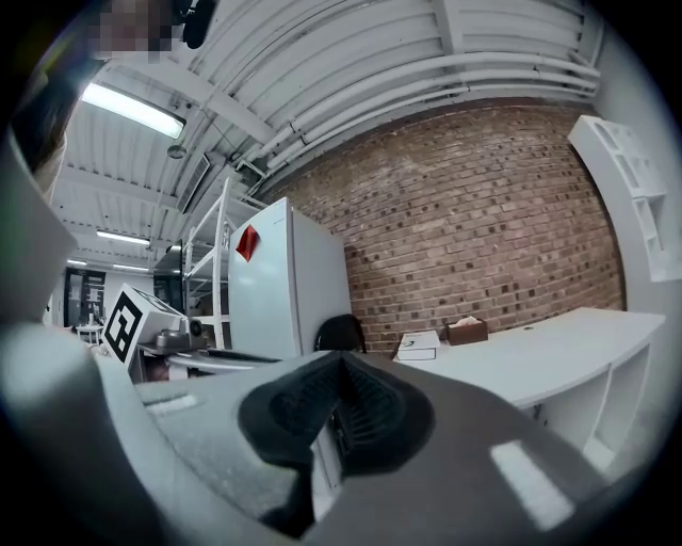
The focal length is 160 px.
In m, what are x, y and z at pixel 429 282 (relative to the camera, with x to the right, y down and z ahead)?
(0.544, 0.063, 0.920)

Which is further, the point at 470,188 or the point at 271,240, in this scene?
the point at 470,188

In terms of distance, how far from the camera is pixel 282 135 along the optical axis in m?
1.180

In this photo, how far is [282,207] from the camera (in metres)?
0.665

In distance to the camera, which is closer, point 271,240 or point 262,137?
point 271,240

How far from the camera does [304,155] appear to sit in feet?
5.165

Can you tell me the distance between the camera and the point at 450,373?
470 mm

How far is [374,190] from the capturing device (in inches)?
45.93

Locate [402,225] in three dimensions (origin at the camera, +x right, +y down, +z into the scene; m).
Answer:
(0.414, -0.315, 1.040)

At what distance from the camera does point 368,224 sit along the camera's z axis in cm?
115.7

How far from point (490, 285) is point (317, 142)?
1.786 meters

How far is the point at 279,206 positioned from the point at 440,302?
3.340 feet

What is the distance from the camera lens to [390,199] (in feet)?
3.603

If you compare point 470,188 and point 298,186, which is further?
point 298,186

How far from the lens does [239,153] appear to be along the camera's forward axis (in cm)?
155.8

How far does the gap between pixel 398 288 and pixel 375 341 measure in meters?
0.390

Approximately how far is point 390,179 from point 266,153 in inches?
48.86

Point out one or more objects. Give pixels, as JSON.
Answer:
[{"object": "desk", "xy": [532, 357]}]
